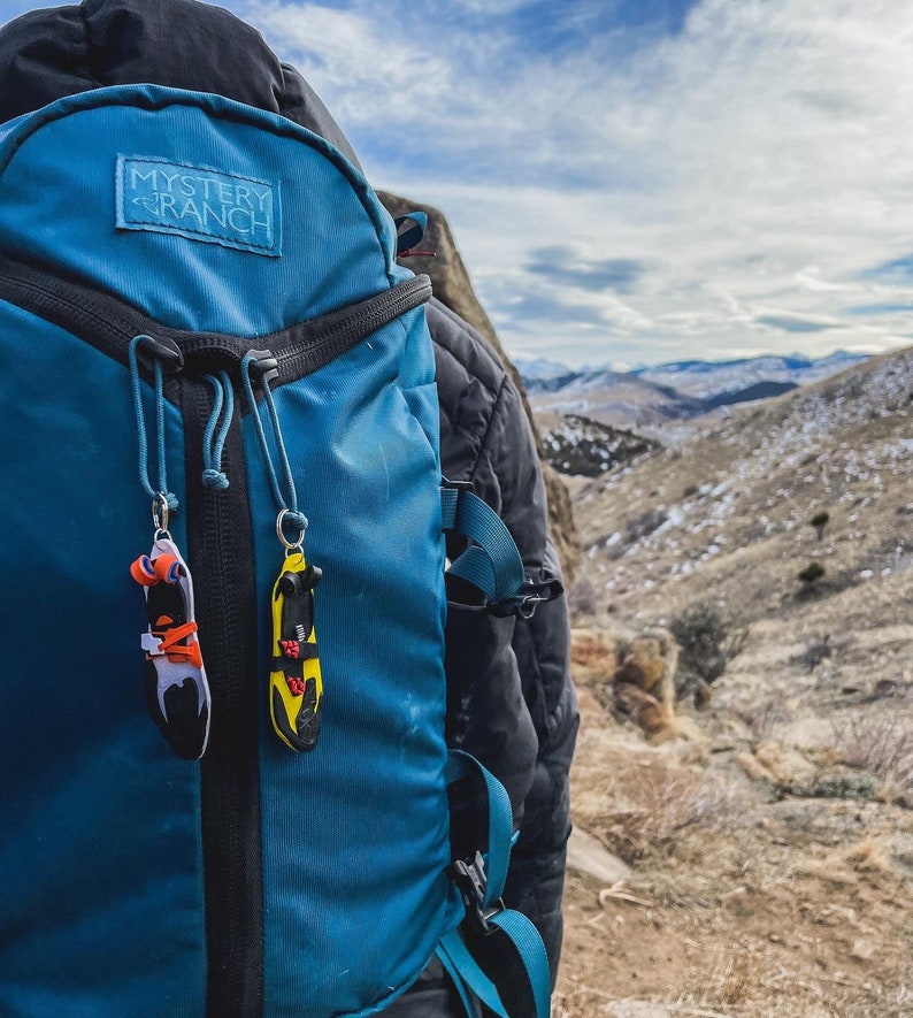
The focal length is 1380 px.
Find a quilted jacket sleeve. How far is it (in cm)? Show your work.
Pixel: (534, 642)
Edge pixels: (455, 315), (552, 978)
Span in pixels = √((552 - 455)² + (978 - 315)²) = 670 px
Physical span ≈ 48.5 cm
Depth = focal length · physical span / span in pixels = 1380 · 48.5 / 670 = 99.9 cm
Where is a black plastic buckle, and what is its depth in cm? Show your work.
Pixel: (475, 893)
Edge pixels: (462, 859), (488, 933)
Span in pixels = √((488 - 462)² + (933 - 859)²) = 78 px
Physical span ≈ 5.1 cm
Depth = focal length · physical span / span in pixels = 1380 · 5.1 / 78 = 90.2 cm
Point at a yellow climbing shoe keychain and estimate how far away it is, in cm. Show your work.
Pixel: (294, 650)
Edge pixels: (285, 510), (297, 751)
Span in pixels = √((297 - 285)² + (751 - 510)²) = 241 px
Physical span ≈ 13.4 cm
Depth = focal length · physical span / span in pixels = 1380 · 13.4 / 241 = 76.7 cm
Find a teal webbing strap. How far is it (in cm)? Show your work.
Pixel: (503, 927)
Edge pixels: (473, 757), (507, 1017)
Span in pixels = √((507 - 473)² + (1017 - 757)²) = 262 px
Physical span ≈ 17.2 cm
Depth = focal length · physical span / span in pixels = 1380 · 17.2 / 262 = 90.6 cm
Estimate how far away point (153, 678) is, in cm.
73.6
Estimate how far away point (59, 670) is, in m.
0.747
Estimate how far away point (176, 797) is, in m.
0.761
